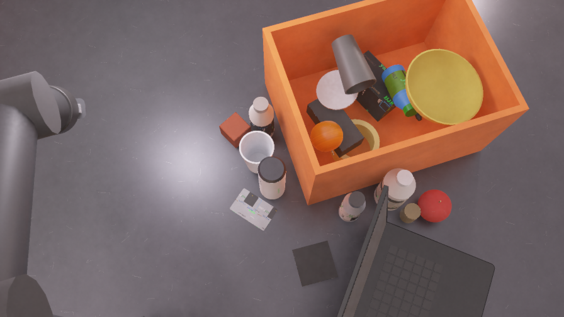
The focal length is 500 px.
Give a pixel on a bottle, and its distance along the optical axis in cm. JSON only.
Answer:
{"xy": [398, 88], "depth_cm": 98.2}

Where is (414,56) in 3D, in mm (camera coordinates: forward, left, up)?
(1156, -308, 238)

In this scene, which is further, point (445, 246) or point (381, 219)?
point (445, 246)

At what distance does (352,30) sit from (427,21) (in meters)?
0.19

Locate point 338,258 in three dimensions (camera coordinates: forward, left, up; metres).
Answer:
(1.007, -0.115, -0.204)

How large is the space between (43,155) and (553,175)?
109.9cm

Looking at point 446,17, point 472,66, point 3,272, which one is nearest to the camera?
point 3,272

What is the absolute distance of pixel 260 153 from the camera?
1.07 metres

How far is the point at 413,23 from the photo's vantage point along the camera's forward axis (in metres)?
1.07

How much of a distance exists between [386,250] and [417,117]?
0.30 metres

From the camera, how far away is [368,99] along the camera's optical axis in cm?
105.6

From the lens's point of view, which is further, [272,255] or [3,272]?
[272,255]

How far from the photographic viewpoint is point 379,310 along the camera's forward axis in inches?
37.93

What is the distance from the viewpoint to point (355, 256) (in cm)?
100.9

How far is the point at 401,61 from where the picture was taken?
1152 millimetres

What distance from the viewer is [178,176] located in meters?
1.06

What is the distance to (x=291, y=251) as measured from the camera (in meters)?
1.01

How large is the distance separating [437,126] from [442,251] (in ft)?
0.91
